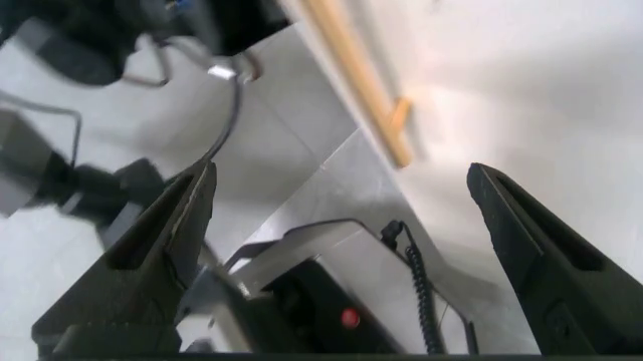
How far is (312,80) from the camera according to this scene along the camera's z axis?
0.814 meters

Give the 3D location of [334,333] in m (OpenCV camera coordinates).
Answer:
(0.023, 0.243, 0.523)

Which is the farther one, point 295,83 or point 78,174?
point 295,83

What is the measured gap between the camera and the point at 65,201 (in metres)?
0.452

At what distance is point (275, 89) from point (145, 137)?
30.2 centimetres

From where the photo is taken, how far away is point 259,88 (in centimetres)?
75.9

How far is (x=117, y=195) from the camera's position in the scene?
499mm

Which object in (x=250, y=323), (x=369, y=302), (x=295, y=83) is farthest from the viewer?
(x=295, y=83)

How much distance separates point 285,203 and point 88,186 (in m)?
0.582

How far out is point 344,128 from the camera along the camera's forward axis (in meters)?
0.956

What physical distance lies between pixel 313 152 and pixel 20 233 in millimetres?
666

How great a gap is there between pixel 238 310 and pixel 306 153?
0.601 meters

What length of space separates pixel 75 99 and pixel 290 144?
18.60 inches

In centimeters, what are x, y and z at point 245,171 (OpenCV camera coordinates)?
(-19.3, -2.2, 87.2)

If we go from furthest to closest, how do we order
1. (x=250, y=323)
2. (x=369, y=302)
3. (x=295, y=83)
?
(x=295, y=83)
(x=369, y=302)
(x=250, y=323)

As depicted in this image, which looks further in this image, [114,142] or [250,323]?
[114,142]

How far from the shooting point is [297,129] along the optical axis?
877 millimetres

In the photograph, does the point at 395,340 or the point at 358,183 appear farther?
the point at 358,183

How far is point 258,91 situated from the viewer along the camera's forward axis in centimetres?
76.0

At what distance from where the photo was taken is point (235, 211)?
0.930m

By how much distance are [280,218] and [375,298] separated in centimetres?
51.5

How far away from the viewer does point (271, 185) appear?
945 millimetres

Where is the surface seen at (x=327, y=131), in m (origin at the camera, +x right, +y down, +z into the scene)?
(0.022, -0.136, 0.933)
